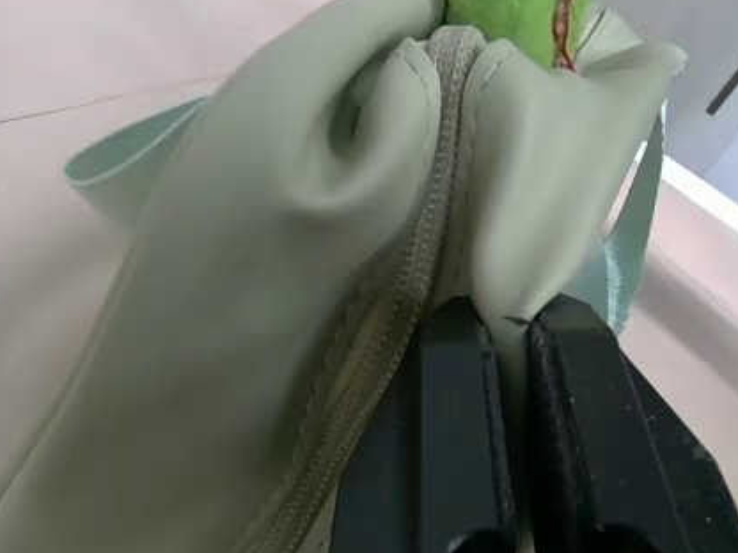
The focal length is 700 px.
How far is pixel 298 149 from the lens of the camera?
0.085m

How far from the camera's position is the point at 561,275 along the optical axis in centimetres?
8.5

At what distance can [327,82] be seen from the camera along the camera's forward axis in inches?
3.51

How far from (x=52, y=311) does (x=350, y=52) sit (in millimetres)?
173

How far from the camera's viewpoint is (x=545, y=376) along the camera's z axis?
0.227ft

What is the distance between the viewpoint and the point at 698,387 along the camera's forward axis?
373mm

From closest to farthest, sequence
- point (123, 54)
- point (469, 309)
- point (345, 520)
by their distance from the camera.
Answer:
1. point (345, 520)
2. point (469, 309)
3. point (123, 54)

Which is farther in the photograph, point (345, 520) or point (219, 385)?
point (219, 385)

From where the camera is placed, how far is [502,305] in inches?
3.22

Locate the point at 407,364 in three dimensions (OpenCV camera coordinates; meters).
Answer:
(0.004, 0.009, 0.073)

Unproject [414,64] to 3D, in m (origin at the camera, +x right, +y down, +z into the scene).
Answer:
(0.006, -0.029, 0.095)

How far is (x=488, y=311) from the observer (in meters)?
0.081

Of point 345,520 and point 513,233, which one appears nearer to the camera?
point 345,520

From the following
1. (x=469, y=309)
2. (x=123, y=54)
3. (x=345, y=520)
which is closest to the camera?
(x=345, y=520)

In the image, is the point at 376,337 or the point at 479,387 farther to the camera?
the point at 376,337

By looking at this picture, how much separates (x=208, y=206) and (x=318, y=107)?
18 mm

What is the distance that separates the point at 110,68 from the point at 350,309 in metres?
0.305

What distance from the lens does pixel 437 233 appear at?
90mm

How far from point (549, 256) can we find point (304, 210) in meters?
0.030

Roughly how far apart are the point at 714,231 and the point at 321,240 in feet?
1.971

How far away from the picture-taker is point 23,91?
1.011ft

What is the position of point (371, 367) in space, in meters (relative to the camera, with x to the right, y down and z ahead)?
(0.001, 0.012, 0.092)
